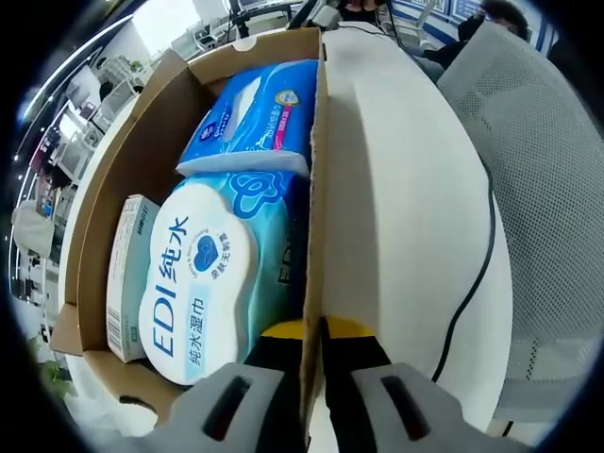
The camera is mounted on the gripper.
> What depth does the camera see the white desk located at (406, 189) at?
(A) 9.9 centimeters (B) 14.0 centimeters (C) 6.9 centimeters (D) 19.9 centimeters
(B) 14.0 centimeters
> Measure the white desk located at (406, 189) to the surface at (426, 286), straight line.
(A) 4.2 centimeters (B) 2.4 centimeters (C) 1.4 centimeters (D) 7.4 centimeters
(D) 7.4 centimeters
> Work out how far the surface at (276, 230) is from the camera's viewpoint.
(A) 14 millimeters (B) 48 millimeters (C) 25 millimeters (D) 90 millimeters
(D) 90 millimeters
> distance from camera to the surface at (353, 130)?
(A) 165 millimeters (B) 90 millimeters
(A) 165 millimeters
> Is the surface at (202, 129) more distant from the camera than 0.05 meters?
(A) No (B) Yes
(B) Yes
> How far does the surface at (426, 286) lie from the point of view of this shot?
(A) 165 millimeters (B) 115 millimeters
(B) 115 millimeters
